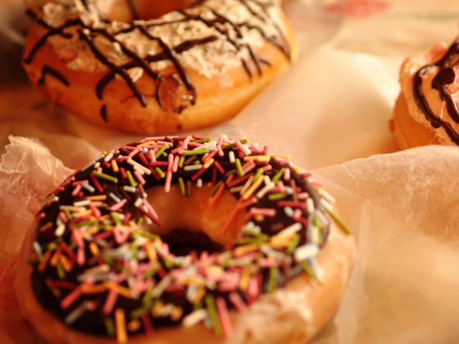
* **d(the spot at pixel (376,331), the glazed donut ring @ (184,276)):** 0.053 meters
* **the glazed donut ring @ (184,276) depth:** 0.202 meters
* **the spot at pixel (136,126) camera distance:** 0.290 meters
* **the spot at pixel (376,331) distance from lens:** 0.221 meters
* **depth reading for the spot at pixel (311,238):** 0.214 meters
